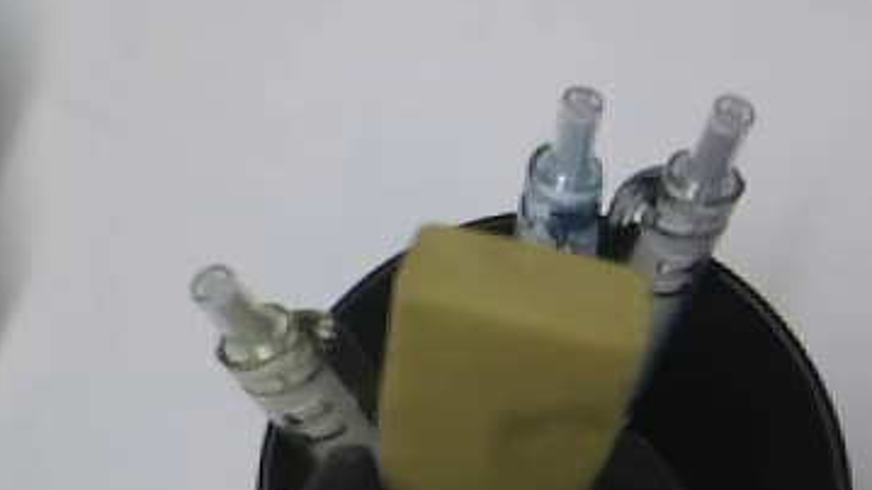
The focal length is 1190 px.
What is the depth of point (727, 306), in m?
0.198
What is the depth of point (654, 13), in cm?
30.4
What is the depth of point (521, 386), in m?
0.104
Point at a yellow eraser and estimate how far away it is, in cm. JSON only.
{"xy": [516, 338], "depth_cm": 10.2}
